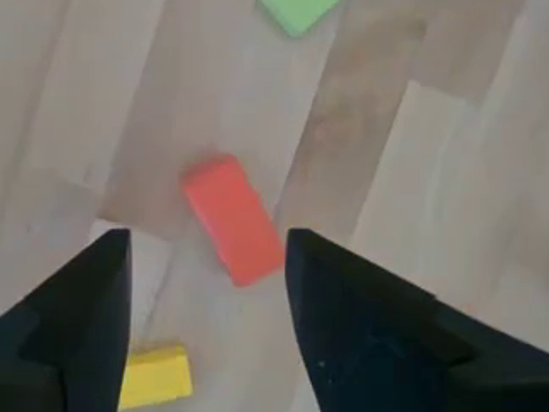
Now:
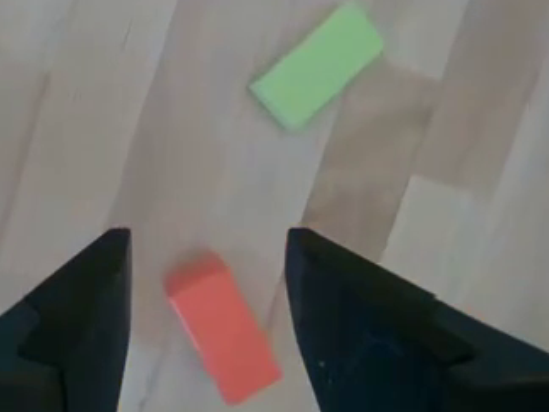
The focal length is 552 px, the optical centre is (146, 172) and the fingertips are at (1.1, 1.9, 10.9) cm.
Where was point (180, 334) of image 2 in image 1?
[195, 224]
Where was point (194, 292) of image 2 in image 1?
[207, 187]
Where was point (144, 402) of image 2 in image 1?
[159, 294]
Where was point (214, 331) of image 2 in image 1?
[226, 217]
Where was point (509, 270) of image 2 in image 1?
[499, 173]
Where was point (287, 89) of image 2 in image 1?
out of view
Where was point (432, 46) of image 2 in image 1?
out of view
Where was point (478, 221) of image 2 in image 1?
[472, 127]
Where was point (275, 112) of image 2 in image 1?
[281, 20]
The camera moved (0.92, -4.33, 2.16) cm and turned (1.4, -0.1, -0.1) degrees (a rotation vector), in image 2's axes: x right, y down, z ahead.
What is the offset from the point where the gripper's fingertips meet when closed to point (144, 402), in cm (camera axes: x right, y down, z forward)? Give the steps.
In image 1: (159, 294)
Lens distortion: small
Without the rotation = (159, 294) rotated by (-1.4, 0.1, 0.1) degrees = (160, 308)
Disparity in y = 308 − 402 = -94 px
Pixels from centre = 308 − 172 = 136 px
Depth = (focal length × move down − pixels from centre × move ahead) / disparity = (552 × (-4.33) − 136 × 2.16) / (-94) = (-2390.16 − 293.76) / (-94) = -2683.92 / (-94) = 28.6 cm
Right of the camera = (x − centre x) × depth / focal length = (144 − 146) × 28.6 / 552 = -0.1 cm
Down from the camera = (y − centre y) × depth / focal length = (402 − 172) × 28.6 / 552 = 11.9 cm
Offset = (right, down, depth) − fingertips = (-0.1, 11.9, 28.6) − (1.1, 1.9, 10.9) = (-1.2, 10.0, 17.7) cm
Would closing now pinch that exact spot? no
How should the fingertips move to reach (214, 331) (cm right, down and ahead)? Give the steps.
In image 1: (226, 217)
Lens distortion: small
Without the rotation = (226, 217) rotated by (-1.4, 0.1, 0.1) degrees = (227, 231)
Disparity in y = 231 − 331 = -100 px
Pixels from centre = 231 − 172 = 59 px
Depth = (focal length × move down − pixels from centre × move ahead) / disparity = (552 × (-4.33) − 59 × 2.16) / (-100) = (-2390.16 − 127.44) / (-100) = -2517.6 / (-100) = 25.2 cm
Right of the camera = (x − centre x) × depth / focal length = (214 − 146) × 25.2 / 552 = 3.1 cm
Down from the camera = (y − centre y) × depth / focal length = (331 − 172) × 25.2 / 552 = 7.3 cm
Offset = (right, down, depth) − fingertips = (3.1, 7.3, 25.2) − (1.1, 1.9, 10.9) = (2.0, 5.4, 14.3) cm
Would closing now pinch that exact spot? no
